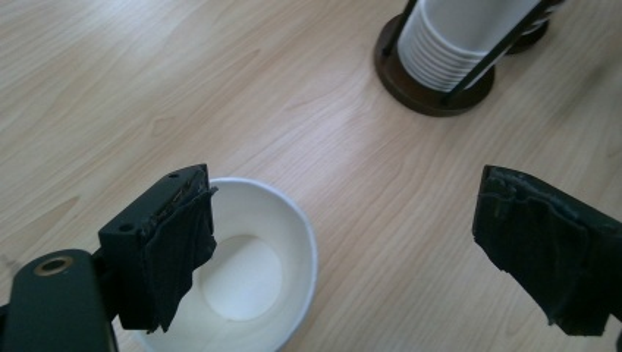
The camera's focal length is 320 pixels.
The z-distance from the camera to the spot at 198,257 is 8 centimetres.
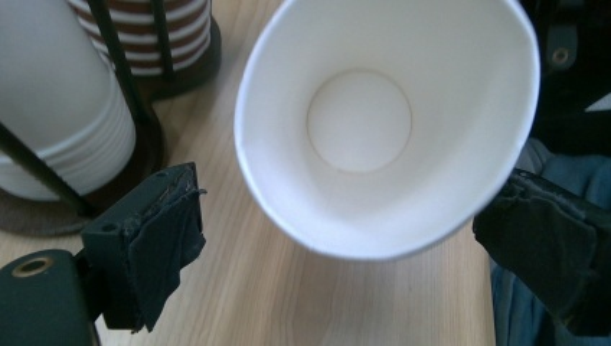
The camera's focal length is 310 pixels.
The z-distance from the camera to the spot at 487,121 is 8 centimetres.
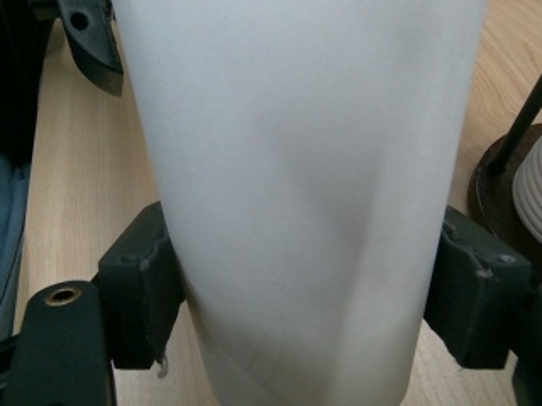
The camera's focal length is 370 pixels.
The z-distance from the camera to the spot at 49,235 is 21 centimetres.
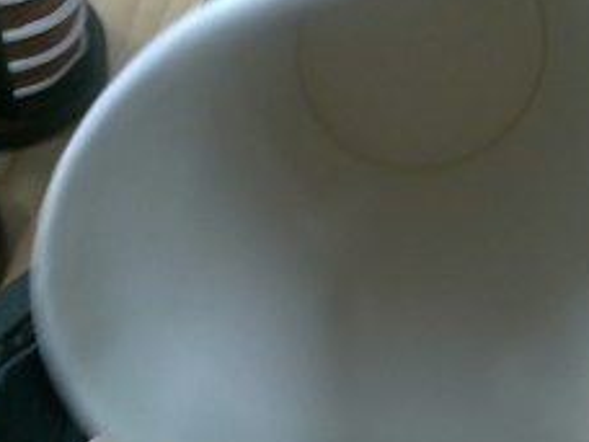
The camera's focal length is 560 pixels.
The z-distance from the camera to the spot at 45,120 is 23 centimetres.
